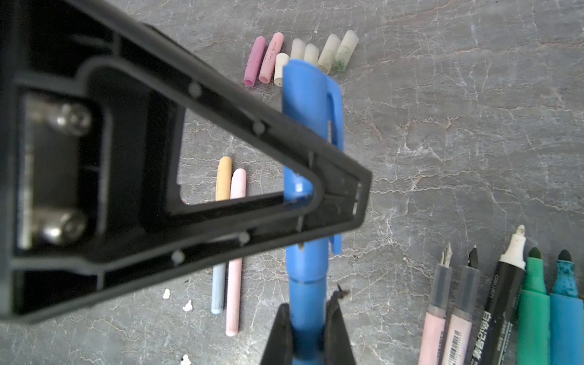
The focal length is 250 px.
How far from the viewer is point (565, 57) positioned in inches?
7.15

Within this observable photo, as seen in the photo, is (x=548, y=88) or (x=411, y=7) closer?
(x=548, y=88)

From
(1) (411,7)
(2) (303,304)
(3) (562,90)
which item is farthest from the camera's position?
(1) (411,7)

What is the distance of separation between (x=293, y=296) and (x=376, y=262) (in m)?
0.13

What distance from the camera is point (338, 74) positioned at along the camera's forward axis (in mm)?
256

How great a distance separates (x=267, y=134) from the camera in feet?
0.22

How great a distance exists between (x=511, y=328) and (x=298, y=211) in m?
0.18

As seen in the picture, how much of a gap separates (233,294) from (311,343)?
0.541 ft

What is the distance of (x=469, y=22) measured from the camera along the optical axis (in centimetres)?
21.8

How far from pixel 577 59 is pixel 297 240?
263mm

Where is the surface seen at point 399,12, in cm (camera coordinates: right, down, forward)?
(11.1, -16.3, 24.9)

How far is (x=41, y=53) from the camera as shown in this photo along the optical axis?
5.2 centimetres

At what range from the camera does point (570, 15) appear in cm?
18.8

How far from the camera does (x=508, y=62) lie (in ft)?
0.64

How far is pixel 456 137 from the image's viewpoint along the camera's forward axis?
0.20 metres

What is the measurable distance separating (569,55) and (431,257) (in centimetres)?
18.3

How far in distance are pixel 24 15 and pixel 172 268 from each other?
5.6 centimetres

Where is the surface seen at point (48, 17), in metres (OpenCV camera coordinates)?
(-0.047, -0.030, 0.051)

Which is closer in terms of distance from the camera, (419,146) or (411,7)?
(419,146)

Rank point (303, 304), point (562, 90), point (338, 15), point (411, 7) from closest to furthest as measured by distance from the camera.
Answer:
point (303, 304)
point (562, 90)
point (411, 7)
point (338, 15)

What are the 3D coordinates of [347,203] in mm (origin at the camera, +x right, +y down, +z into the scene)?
(17, 6, 76)

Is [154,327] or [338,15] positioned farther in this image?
[338,15]

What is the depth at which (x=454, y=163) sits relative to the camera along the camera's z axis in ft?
0.63
